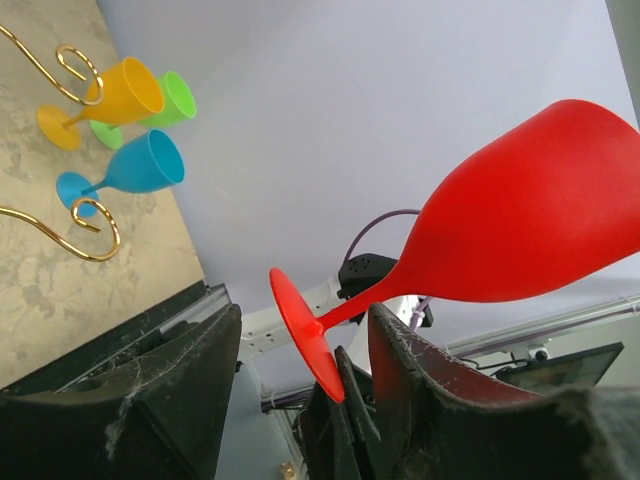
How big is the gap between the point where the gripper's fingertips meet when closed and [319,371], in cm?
3.8

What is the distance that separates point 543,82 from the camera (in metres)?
0.730

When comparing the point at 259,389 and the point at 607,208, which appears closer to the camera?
the point at 607,208

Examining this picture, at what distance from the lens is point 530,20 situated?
71.4cm

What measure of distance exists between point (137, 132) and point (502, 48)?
747mm

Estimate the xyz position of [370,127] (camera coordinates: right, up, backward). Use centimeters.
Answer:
(9.5, 24.1, -80.8)

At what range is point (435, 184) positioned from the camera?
2.638ft

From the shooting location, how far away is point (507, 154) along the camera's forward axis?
17.2 centimetres

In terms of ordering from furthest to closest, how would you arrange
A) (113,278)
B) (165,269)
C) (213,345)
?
1. (165,269)
2. (113,278)
3. (213,345)

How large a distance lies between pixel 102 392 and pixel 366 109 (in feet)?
2.648

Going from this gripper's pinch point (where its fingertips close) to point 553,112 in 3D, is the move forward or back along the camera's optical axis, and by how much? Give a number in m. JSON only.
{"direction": "forward", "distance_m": 0.025}

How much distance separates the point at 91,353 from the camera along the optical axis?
53.9cm

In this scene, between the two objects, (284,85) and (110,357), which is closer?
(110,357)

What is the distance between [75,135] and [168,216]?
24.0 centimetres

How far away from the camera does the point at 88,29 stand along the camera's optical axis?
759 mm

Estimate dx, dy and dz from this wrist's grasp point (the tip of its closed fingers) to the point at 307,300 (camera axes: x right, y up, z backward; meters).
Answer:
(-0.018, -0.060, -0.429)

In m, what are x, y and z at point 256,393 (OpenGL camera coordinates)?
(-0.163, -0.357, -0.922)

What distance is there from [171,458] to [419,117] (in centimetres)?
79.8

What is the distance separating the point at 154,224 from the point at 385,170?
0.481 m

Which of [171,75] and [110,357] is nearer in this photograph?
[110,357]

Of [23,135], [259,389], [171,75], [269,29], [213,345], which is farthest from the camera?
[259,389]

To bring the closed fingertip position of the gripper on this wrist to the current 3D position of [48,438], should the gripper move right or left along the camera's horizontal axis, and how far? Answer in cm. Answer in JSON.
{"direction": "left", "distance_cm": 2.6}

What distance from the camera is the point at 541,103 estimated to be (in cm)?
73.7

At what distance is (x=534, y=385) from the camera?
728 millimetres

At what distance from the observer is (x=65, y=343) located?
0.506 m

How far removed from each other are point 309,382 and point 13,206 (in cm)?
68.6

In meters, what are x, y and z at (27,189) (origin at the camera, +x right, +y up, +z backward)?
(-0.405, 0.073, -0.523)
